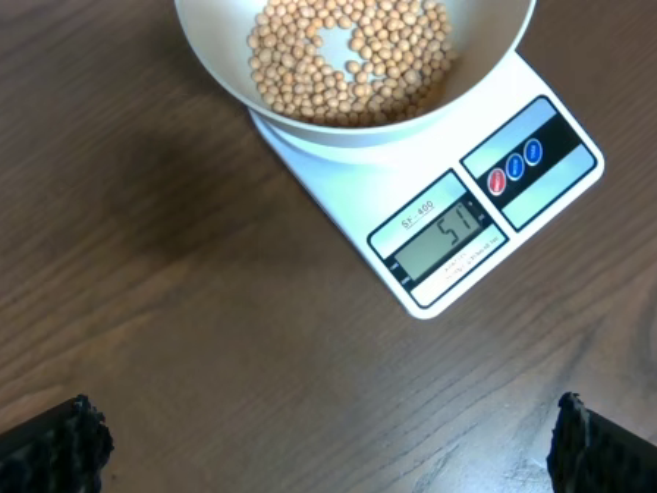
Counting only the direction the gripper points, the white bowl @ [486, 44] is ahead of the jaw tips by nineteen centimetres.
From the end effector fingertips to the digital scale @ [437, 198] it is twenty-one centimetres.
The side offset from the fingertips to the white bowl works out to eight centimetres to the right.
